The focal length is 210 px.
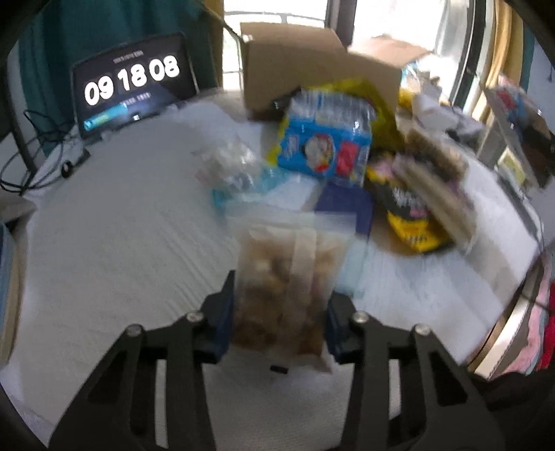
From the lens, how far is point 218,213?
17.8cm

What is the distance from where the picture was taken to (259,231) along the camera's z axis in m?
0.098

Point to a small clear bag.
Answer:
[229, 167]

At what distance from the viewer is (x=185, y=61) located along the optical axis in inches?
11.90

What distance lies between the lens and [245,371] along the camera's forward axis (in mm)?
102

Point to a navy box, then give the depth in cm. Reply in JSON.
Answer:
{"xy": [347, 207], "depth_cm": 17.2}

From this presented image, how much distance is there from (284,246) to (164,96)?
0.390 meters

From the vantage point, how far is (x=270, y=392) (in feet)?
0.309

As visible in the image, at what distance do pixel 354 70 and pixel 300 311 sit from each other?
33.0cm

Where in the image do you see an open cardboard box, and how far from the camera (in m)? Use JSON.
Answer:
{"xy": [312, 59], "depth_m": 0.228}

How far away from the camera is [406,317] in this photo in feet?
0.416

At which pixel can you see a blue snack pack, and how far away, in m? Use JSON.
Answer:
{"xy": [325, 145], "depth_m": 0.197}

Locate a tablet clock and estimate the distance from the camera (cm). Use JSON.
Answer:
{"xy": [135, 83], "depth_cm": 26.4}

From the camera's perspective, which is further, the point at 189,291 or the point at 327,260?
the point at 189,291

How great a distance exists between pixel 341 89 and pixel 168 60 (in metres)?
0.342

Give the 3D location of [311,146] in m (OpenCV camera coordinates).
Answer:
(0.036, -0.077, 0.201)

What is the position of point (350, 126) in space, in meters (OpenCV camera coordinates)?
(0.075, -0.099, 0.189)

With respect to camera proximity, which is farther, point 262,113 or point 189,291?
point 262,113

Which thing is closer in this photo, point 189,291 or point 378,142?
point 189,291

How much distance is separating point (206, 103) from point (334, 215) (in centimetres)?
35.1

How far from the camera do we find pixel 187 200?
0.185 m

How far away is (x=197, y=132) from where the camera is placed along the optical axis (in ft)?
0.893
